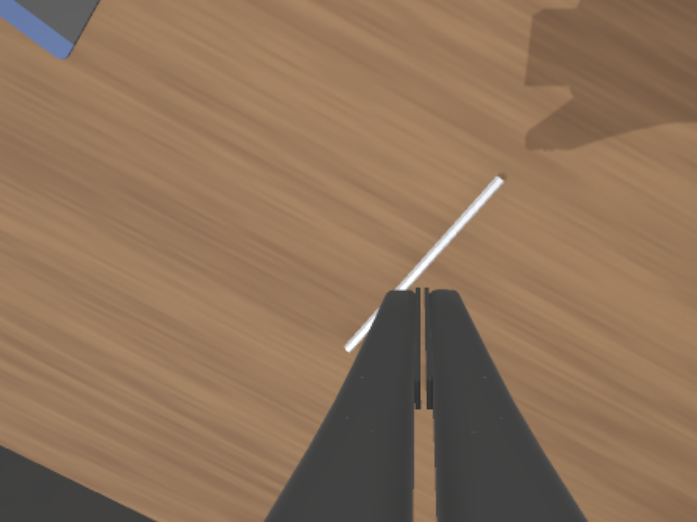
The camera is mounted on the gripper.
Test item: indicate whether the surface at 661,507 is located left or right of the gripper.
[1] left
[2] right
2
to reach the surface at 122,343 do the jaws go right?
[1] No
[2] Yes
1
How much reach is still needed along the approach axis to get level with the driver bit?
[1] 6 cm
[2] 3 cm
1
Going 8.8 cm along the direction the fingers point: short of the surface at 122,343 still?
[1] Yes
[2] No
2
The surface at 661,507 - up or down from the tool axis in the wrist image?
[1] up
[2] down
2
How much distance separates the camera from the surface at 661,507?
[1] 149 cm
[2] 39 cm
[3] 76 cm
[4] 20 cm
4
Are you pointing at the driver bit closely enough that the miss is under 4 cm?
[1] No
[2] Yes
2
